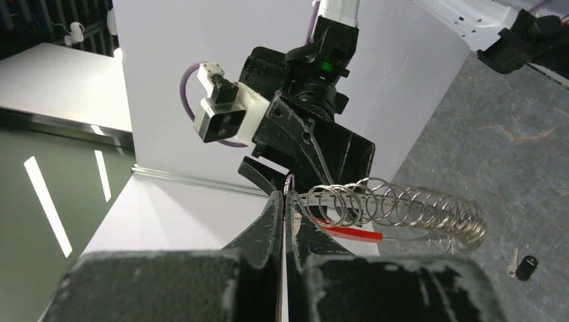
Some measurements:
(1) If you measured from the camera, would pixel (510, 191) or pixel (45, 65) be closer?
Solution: Pixel (510, 191).
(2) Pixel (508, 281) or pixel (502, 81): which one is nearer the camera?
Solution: Pixel (508, 281).
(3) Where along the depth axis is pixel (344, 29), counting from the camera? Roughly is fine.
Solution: Roughly 0.37 m.
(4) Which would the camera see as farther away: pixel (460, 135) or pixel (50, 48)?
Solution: Pixel (50, 48).
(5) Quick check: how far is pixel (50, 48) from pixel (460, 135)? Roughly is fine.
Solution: Roughly 3.07 m.
